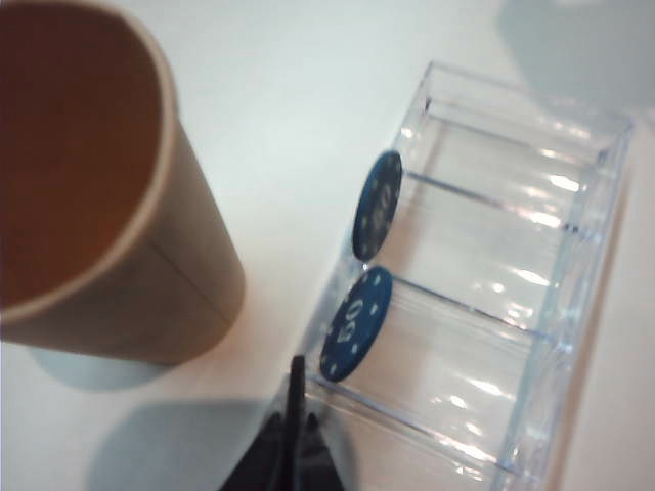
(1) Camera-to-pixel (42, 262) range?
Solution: ~0.13 meters
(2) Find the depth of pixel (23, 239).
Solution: ~0.13 meters
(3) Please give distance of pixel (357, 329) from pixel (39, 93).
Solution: ~0.10 meters
